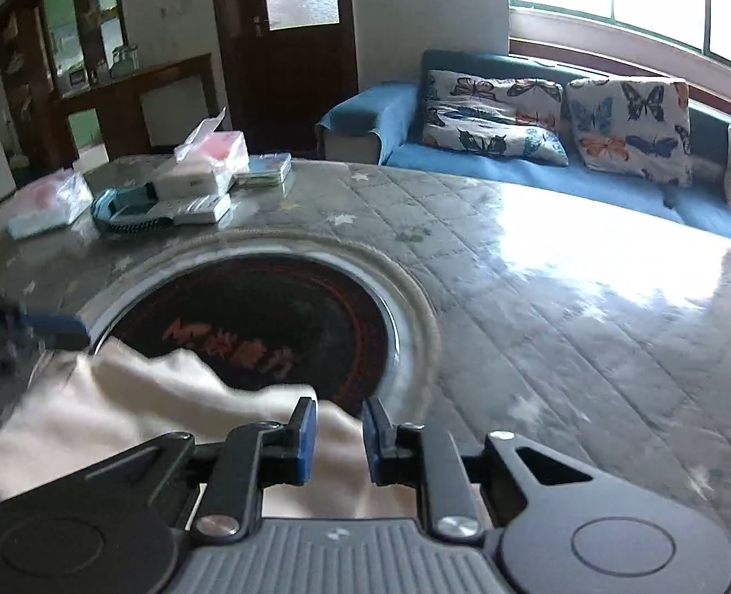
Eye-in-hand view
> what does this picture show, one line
A gripper reaching toward crumpled cream fabric on a grey table in a room with a blue sofa.
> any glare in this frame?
Yes, bright window glare on the tabletop
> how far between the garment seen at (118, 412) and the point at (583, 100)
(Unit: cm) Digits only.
189
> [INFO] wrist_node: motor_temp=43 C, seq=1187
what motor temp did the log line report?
43 C
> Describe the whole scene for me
A gripper is over a grey table with a quilted pattern, with crumpled cream fabric near its jaws and a dark circular panel behind it. Tissue packs and a corded phone sit on the left of the table. Behind the table are a blue sofa with butterfly-print cushions, a dark wooden door and a bright window.
